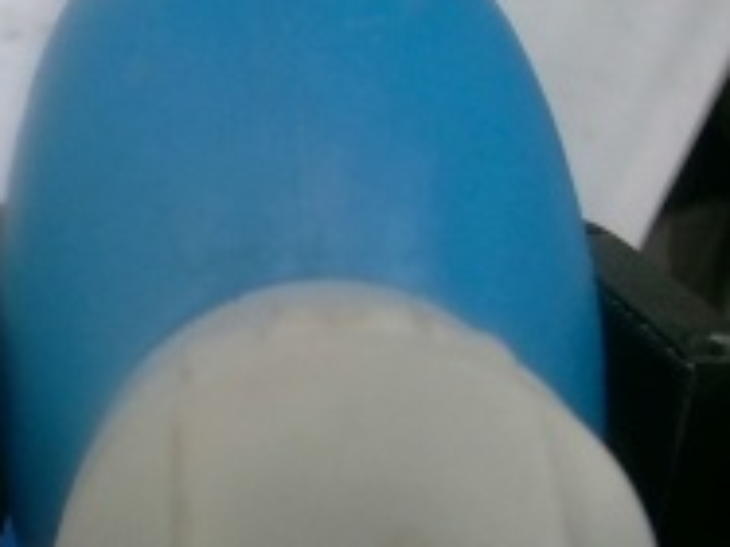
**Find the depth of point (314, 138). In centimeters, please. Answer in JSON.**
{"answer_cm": 7.8}

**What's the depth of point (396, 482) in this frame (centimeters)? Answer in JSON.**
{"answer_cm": 5.8}

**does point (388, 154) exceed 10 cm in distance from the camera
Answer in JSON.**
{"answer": false}

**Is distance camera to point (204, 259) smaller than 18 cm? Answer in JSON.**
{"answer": true}

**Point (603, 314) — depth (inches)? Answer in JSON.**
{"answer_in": 3.7}

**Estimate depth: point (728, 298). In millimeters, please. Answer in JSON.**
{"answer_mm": 510}

